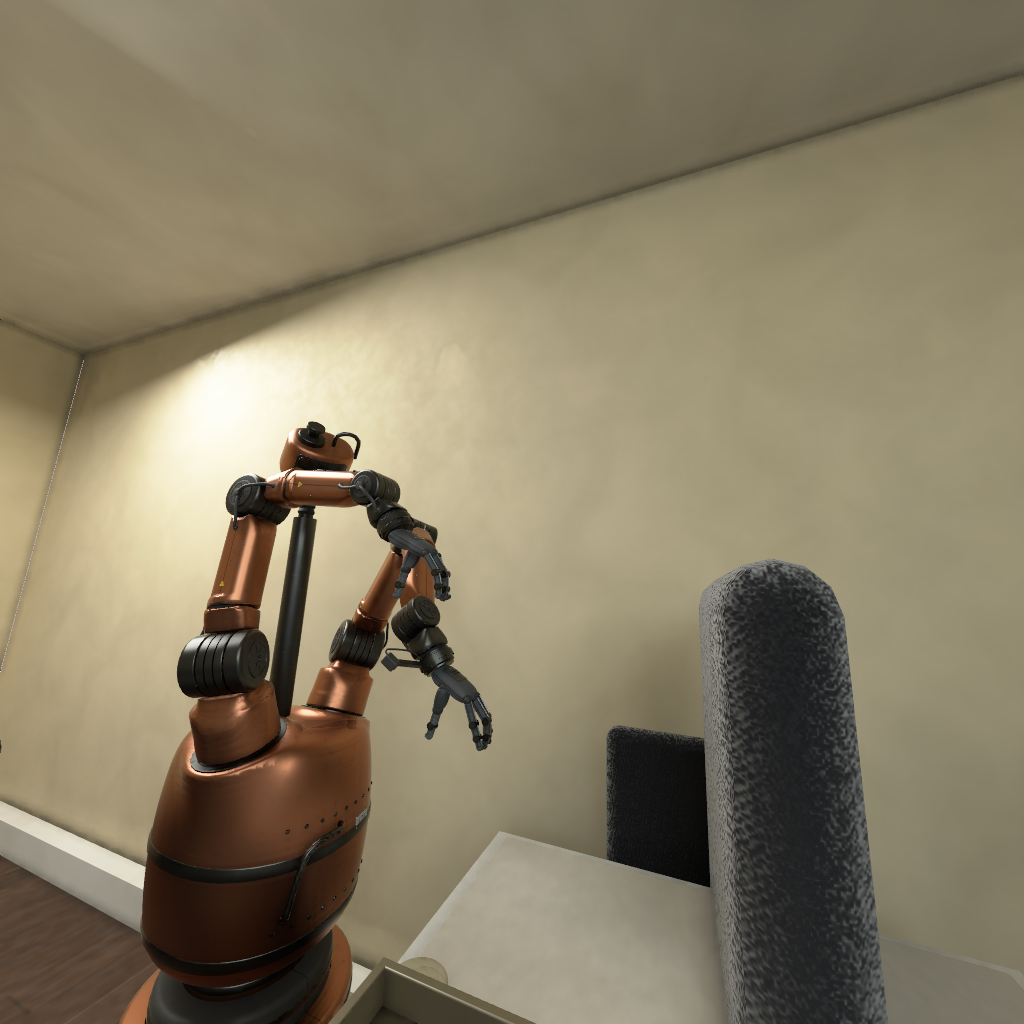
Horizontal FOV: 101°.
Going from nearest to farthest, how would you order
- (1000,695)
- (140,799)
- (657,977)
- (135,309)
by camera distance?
(657,977)
(1000,695)
(140,799)
(135,309)

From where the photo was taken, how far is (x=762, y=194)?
132.0 centimetres

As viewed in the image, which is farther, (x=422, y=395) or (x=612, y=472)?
(x=422, y=395)

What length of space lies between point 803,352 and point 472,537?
1.140 m

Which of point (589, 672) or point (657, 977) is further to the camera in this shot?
point (589, 672)

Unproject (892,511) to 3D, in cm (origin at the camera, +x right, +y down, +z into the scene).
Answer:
(94.9, -0.1, 104.1)

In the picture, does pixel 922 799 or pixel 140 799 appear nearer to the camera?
pixel 922 799

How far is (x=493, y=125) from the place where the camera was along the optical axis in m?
1.306

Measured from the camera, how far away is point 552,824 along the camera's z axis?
118.2cm

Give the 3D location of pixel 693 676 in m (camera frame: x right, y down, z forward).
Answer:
(0.490, 0.444, 1.127)

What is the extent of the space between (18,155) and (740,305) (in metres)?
2.518

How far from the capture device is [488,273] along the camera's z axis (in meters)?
1.660

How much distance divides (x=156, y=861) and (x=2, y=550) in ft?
9.477

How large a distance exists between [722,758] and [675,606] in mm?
734

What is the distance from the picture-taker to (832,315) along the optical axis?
1.178 meters

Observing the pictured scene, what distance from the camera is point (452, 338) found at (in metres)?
1.662

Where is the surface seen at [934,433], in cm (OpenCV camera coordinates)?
(105.4, -19.6, 104.1)

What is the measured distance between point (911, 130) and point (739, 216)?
1.532ft

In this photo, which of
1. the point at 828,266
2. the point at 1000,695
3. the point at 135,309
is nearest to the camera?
the point at 1000,695

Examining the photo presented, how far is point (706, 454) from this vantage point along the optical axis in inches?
48.32

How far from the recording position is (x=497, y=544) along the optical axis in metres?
1.414

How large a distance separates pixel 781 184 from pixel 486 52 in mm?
954

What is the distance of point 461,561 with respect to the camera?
4.760 feet
